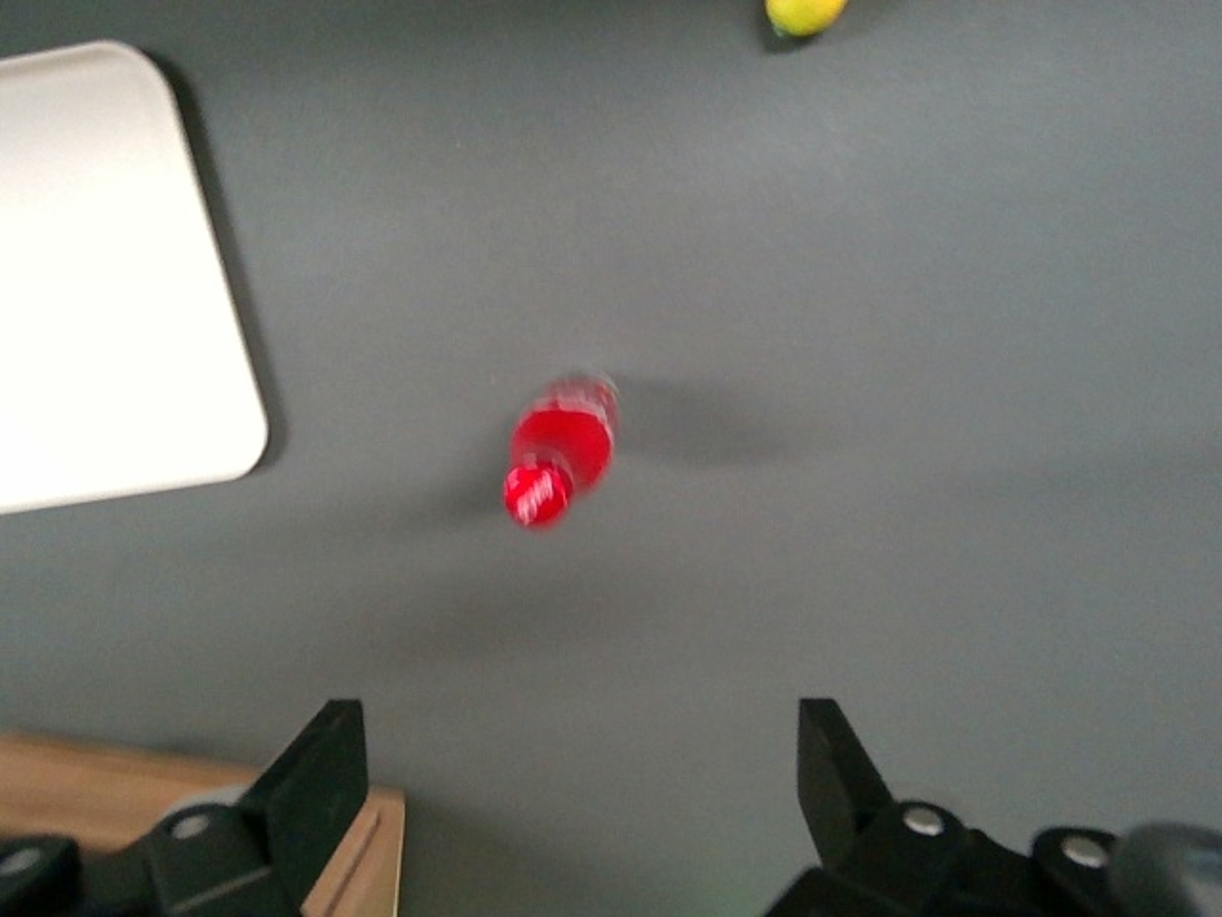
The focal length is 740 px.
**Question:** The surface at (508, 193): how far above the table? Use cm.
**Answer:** 0.0

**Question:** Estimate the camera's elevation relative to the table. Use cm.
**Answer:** 45.9

